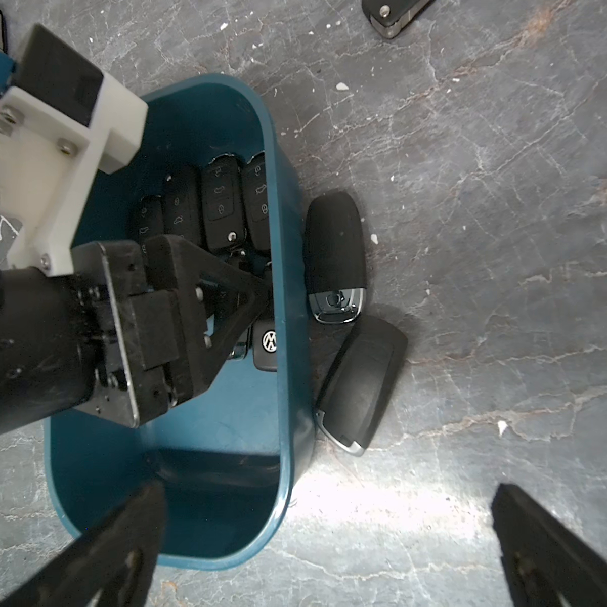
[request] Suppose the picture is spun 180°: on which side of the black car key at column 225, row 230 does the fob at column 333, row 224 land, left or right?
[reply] left
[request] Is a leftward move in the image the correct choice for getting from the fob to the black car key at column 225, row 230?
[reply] yes
